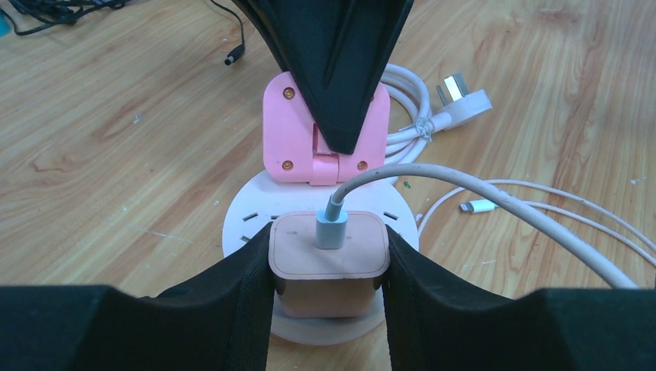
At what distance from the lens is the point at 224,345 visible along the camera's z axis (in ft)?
0.22

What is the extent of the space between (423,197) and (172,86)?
21.8 cm

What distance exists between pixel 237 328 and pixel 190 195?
6.27 inches

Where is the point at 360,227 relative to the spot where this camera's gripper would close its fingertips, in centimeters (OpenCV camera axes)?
(1.1, -0.4, -2.6)

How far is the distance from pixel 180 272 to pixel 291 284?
10.6 centimetres

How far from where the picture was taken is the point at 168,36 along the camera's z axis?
0.31 m

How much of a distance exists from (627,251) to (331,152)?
0.645ft

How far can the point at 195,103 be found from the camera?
0.865ft

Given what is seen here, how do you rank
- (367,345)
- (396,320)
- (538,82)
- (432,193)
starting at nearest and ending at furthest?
(396,320) → (367,345) → (432,193) → (538,82)

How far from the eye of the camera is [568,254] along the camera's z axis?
203 mm

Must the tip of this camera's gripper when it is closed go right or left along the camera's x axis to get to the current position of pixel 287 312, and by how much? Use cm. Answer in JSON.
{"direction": "left", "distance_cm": 1.8}

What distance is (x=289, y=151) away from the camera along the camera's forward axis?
6.75 inches

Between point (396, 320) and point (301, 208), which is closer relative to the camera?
point (396, 320)

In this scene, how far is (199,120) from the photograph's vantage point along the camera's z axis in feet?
0.83

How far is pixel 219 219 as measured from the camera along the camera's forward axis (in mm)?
207

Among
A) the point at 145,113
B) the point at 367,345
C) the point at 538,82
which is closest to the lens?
the point at 367,345

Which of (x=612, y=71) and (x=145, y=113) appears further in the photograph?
(x=612, y=71)

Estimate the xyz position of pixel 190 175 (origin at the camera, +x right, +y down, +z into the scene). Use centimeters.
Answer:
(-9.7, -0.9, 22.5)

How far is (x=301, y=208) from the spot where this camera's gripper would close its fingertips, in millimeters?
36

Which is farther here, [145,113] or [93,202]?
[145,113]

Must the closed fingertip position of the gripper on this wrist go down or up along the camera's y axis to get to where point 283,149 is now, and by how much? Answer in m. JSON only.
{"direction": "up", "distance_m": 0.039}

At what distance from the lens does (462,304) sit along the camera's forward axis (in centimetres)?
6.2

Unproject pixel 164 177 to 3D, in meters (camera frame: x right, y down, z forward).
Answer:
(-0.114, -0.008, 0.223)

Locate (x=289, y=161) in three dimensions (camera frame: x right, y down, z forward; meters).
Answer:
(-0.023, -0.014, 0.177)

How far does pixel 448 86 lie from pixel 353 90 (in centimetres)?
13.1

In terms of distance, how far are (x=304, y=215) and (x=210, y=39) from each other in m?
0.26

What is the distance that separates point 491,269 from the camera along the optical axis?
7.72 inches
